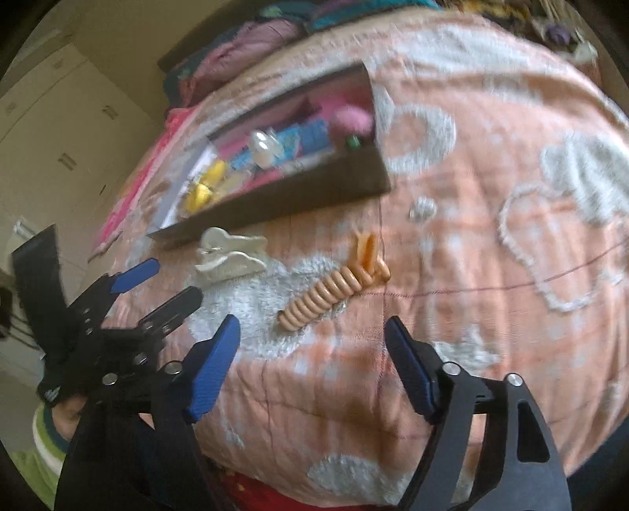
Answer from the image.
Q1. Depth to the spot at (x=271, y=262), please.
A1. 19.5 centimeters

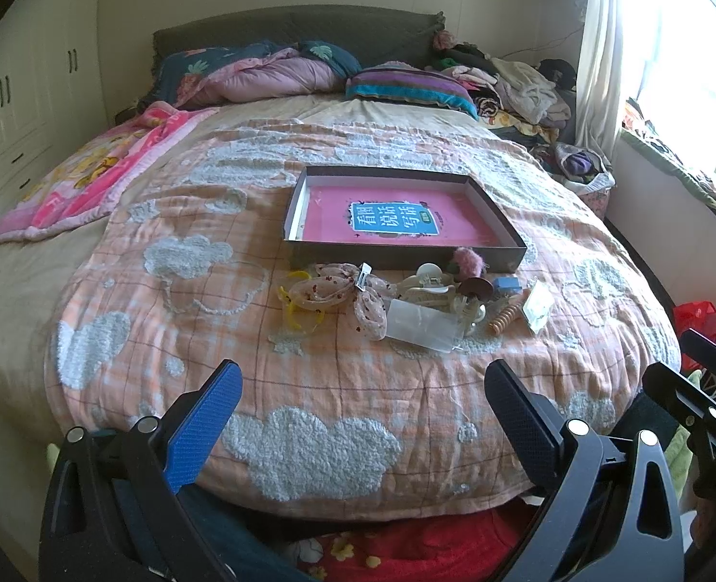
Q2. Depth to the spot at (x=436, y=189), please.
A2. 50.5 centimeters

